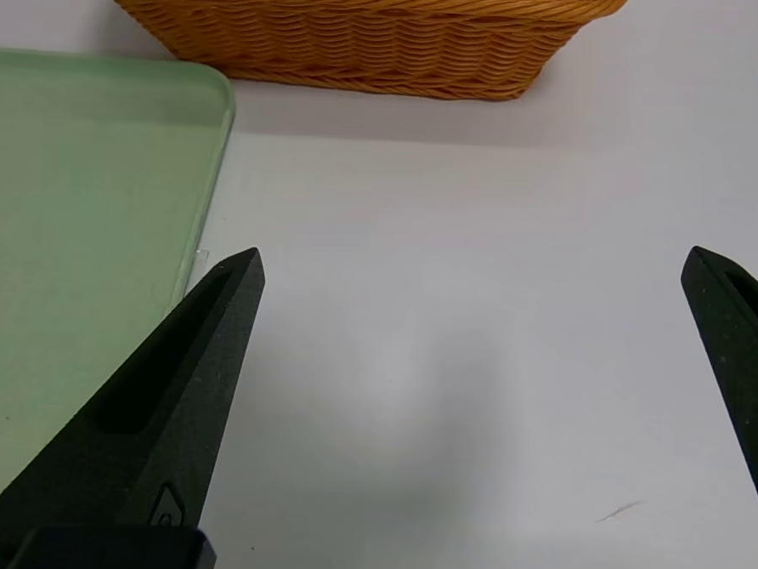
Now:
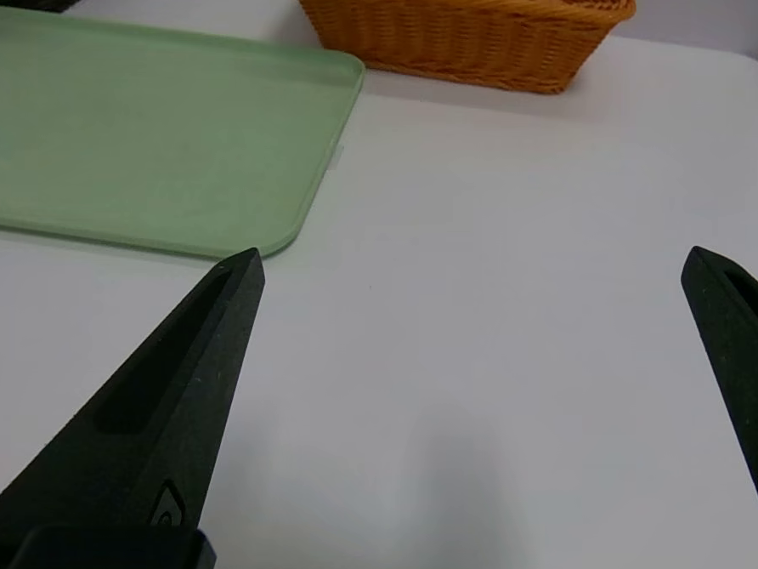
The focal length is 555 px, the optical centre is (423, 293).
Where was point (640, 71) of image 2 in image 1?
[624, 37]
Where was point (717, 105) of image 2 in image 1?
[729, 88]
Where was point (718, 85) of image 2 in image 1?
[727, 51]
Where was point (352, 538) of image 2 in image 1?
out of view
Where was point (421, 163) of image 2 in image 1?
[325, 271]
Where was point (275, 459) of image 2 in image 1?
out of view
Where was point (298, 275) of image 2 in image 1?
hidden
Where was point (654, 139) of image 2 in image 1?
[651, 169]
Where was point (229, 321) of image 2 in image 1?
on the gripper
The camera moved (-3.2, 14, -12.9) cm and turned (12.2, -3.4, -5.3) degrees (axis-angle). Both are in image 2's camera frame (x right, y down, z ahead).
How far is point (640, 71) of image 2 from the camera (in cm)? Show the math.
Same point in image 1: (624, 37)
Lens distortion: small
Corrected for the turn = (624, 37) rotated by (-12.2, 3.4, 5.3) degrees = (664, 185)
Disparity in y = 185 - 71 = 114 px
Pixels from centre = 185 - 293 = -108 px
Depth = (focal length × move down - pixels from centre × move ahead) / disparity = (555 × 14 - (-108) × (-12.9)) / 114 = (7770 - 1393.2) / 114 = 6376.8 / 114 = 55.9 cm
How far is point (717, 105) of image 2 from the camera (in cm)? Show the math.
Same point in image 1: (729, 88)
Lens distortion: small
Corrected for the turn = (729, 88) rotated by (-12.2, 3.4, 5.3) degrees = (769, 239)
Disparity in y = 239 - 105 = 134 px
Pixels from centre = 239 - 293 = -54 px
Depth = (focal length × move down - pixels from centre × move ahead) / disparity = (555 × 14 - (-54) × (-12.9)) / 134 = (7770 - 696.6) / 134 = 7073.4 / 134 = 52.8 cm
